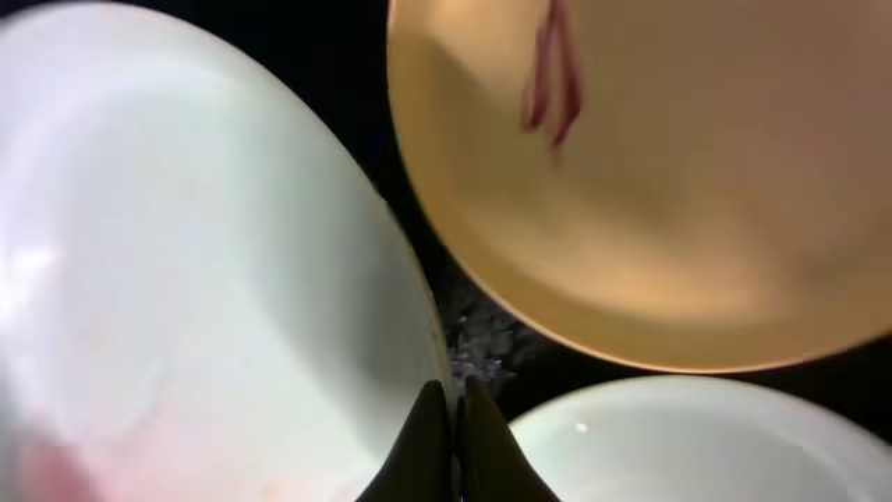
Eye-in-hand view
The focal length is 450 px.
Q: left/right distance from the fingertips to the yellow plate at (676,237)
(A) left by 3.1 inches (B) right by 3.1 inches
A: B
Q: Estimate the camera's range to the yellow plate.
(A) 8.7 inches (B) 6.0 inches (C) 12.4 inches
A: B
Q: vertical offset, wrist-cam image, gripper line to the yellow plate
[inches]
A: up by 0.4 inches
